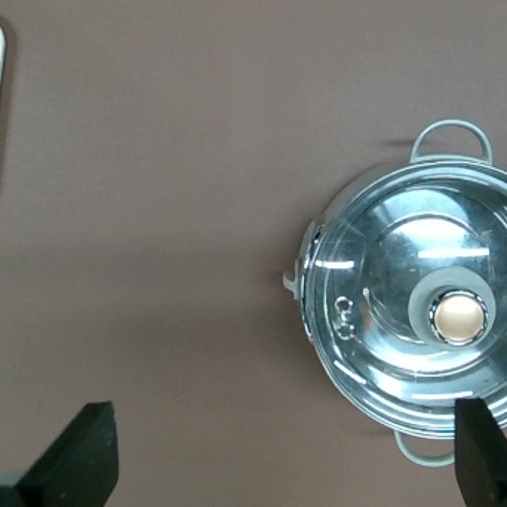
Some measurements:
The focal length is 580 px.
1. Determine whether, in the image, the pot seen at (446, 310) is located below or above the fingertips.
above
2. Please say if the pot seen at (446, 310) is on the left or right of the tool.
right
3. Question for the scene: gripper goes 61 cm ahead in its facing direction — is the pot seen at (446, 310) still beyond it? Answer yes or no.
no
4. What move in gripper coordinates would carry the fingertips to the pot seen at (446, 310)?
right: 10.8 cm; down: 5.7 cm; forward: 27.2 cm
